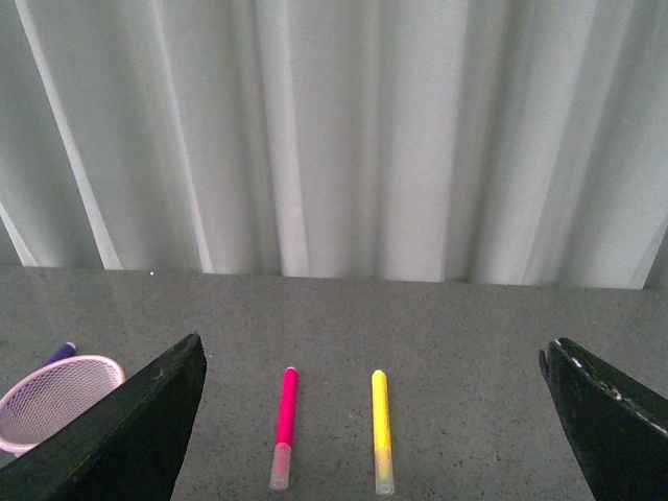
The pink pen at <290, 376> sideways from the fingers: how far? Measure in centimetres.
That's 5.7 cm left.
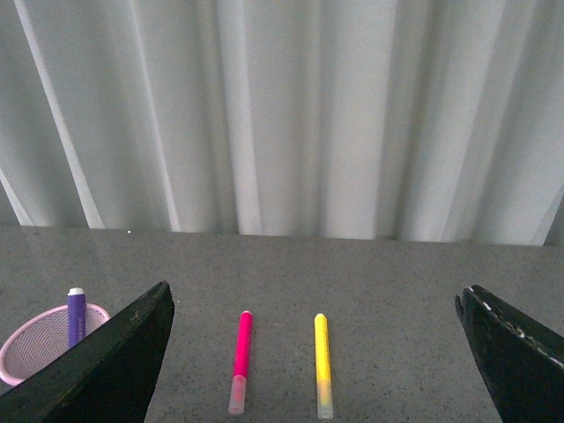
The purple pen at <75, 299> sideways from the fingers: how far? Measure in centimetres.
That's 20.5 cm left.
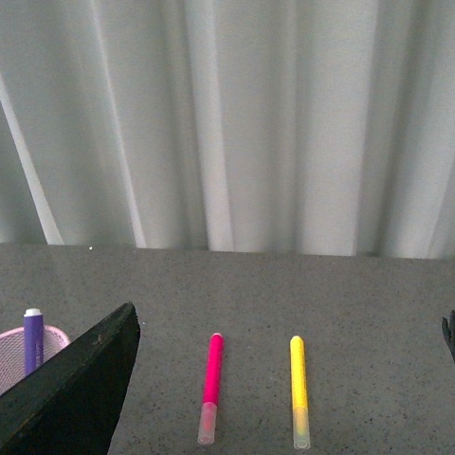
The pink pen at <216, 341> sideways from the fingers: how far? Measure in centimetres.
That's 5.7 cm left.
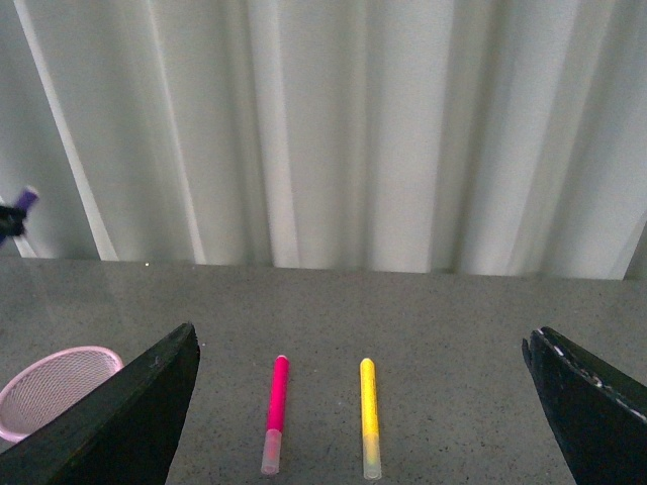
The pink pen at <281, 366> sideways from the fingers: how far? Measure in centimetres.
That's 5.6 cm left.
